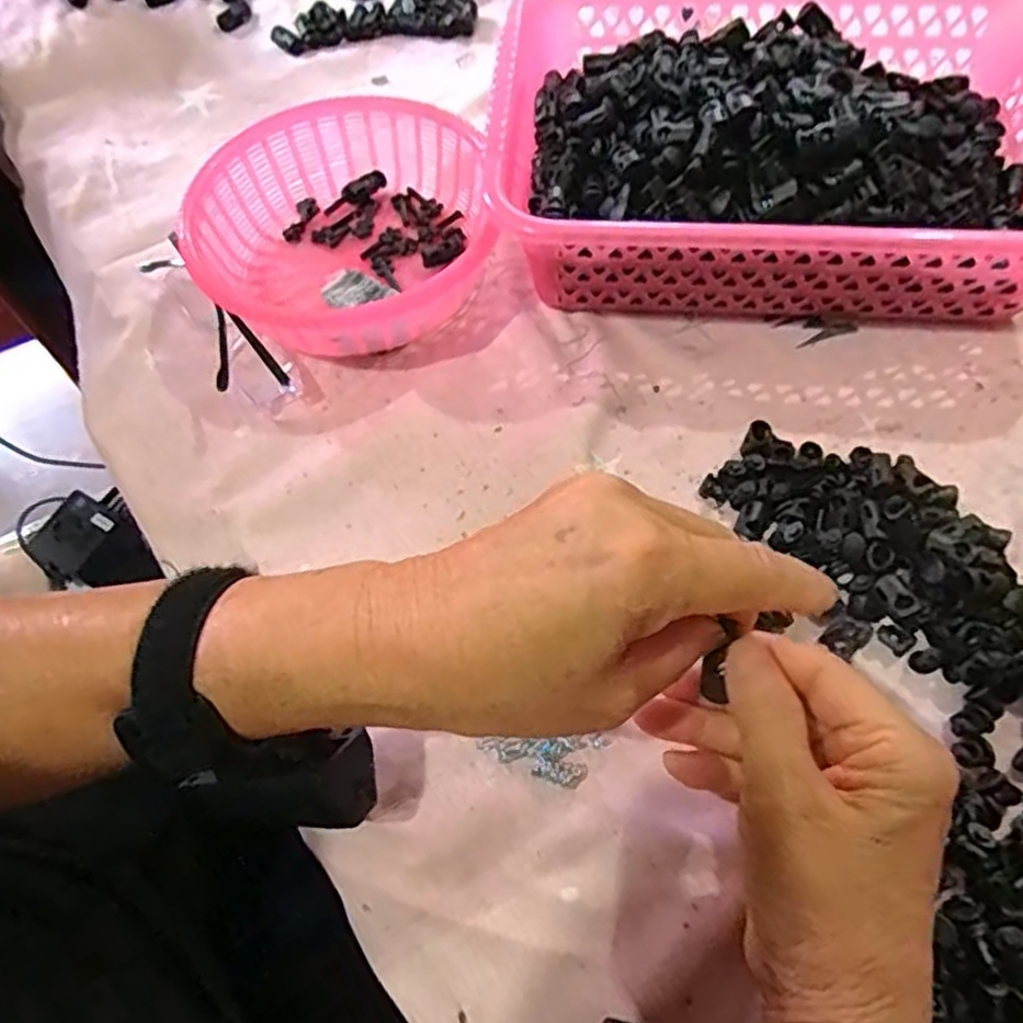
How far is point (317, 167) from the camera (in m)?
0.397
